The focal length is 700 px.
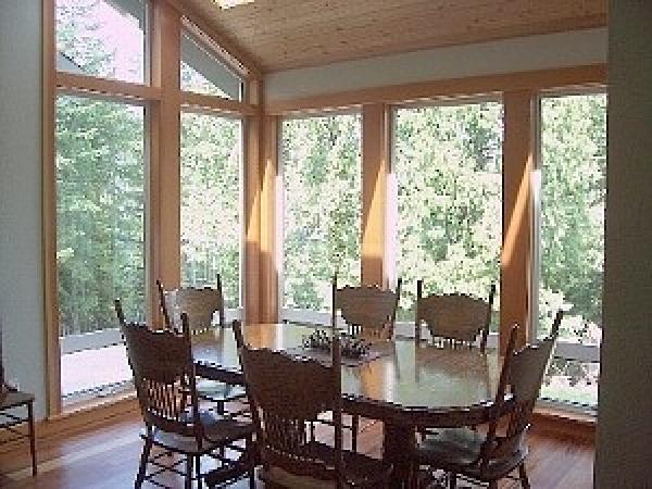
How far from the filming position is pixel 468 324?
148 inches

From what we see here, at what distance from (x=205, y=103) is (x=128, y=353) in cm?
298

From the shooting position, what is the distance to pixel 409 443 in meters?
3.06

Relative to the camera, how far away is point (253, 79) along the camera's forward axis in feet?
20.0

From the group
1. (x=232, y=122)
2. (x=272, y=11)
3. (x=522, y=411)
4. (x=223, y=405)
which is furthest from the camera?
(x=232, y=122)

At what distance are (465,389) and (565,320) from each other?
7.22ft

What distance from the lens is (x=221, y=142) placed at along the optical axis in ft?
19.6

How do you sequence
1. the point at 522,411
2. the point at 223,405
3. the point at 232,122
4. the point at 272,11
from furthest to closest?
the point at 232,122 > the point at 272,11 > the point at 223,405 > the point at 522,411

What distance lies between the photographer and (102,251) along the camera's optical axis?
5.07 m

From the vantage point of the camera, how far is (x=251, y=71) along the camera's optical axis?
602 centimetres

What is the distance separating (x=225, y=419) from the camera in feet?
11.2

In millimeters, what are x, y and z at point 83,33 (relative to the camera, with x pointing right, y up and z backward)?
(-1693, 1473, -4855)

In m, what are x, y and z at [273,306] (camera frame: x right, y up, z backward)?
(-0.47, -0.56, -6.25)

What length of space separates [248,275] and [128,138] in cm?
166

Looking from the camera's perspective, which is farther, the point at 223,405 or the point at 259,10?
the point at 259,10

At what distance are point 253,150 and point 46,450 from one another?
3.03 m

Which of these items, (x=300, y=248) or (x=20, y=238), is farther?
(x=300, y=248)

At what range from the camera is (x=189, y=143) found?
5648 millimetres

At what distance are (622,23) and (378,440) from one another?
320 centimetres

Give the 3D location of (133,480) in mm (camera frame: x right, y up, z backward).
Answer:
(-1053, -1290, -3801)

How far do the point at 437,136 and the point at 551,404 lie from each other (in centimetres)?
208

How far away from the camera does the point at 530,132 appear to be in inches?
186

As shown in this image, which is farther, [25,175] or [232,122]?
[232,122]
